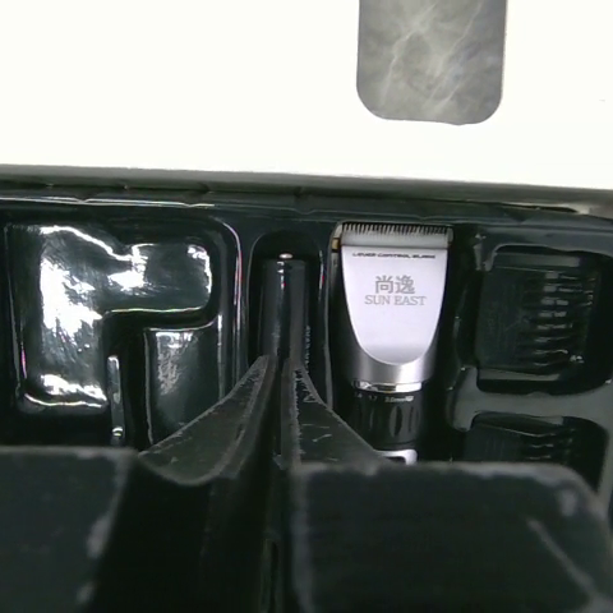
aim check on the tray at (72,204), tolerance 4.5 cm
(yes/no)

No

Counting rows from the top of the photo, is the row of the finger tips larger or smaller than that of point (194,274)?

Larger

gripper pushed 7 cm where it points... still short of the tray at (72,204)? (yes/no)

No

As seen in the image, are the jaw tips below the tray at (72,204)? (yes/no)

Yes

